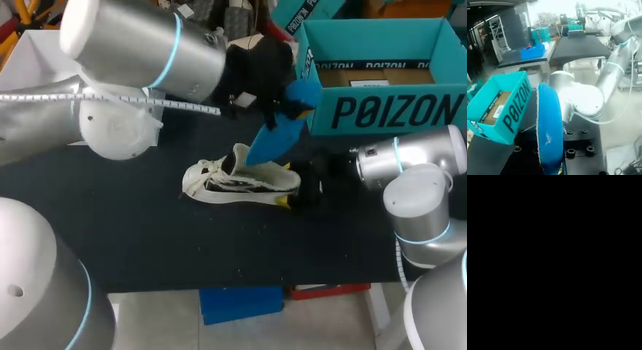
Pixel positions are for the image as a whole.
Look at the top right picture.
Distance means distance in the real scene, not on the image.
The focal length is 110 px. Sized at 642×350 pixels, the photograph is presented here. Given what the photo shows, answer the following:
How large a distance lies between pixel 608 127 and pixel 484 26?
567.6 centimetres

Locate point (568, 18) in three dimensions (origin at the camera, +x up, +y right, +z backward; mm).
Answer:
(3262, 678, -4322)

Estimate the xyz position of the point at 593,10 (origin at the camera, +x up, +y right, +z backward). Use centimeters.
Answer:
(89.0, 45.8, -95.3)

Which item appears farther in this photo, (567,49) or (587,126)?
(567,49)

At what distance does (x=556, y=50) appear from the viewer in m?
1.386

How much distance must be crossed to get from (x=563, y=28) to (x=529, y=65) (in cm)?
421.3

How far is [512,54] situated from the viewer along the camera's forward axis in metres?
1.552

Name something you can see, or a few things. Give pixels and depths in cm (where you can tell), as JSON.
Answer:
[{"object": "shoebox", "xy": [497, 111], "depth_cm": 60.6}, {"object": "insole", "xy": [550, 141]}]

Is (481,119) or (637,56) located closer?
(481,119)

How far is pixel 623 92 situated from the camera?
1.539 metres

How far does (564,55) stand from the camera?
1.179m

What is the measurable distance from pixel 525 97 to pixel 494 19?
4804 mm

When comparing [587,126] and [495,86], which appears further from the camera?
[495,86]

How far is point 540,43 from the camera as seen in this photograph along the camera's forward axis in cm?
186.8

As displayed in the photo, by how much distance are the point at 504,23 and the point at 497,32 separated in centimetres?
317.1

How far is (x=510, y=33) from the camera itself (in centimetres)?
148.5

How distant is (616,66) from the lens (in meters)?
0.401

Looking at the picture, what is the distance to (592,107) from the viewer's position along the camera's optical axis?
346mm
